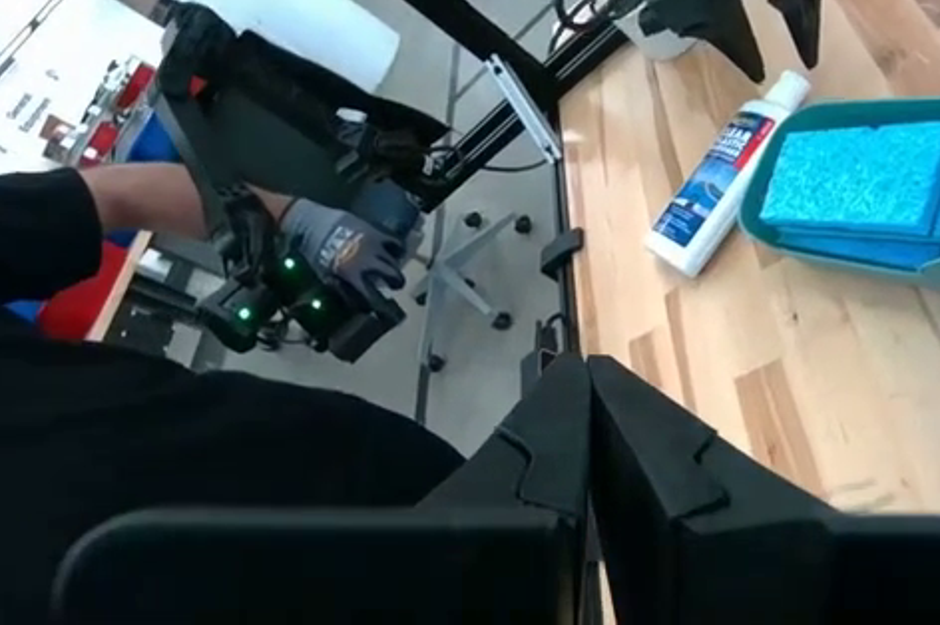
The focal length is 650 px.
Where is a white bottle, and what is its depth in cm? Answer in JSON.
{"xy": [696, 223], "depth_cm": 51.3}
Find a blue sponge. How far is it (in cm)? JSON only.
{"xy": [859, 178], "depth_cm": 37.6}
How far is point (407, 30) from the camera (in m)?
4.860
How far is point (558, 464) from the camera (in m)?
0.067
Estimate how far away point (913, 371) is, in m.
0.376
